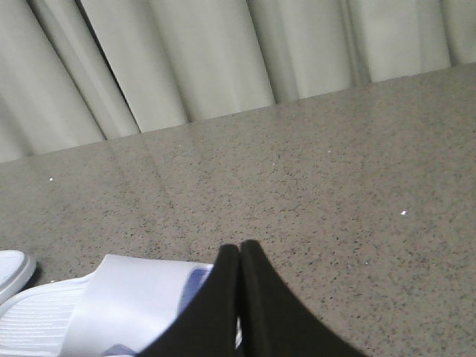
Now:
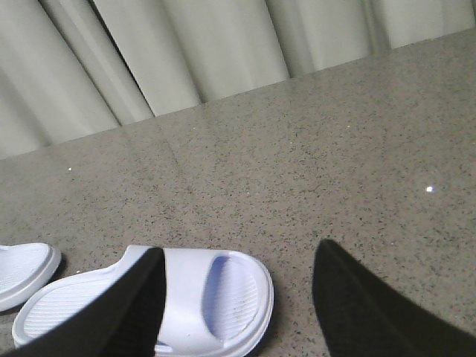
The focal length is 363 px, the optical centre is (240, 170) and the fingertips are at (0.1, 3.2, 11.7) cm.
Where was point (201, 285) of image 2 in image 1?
[178, 297]
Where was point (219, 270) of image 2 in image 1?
[196, 283]
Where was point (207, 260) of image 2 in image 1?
[184, 272]
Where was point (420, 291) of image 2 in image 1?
[392, 310]
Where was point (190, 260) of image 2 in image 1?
[167, 272]
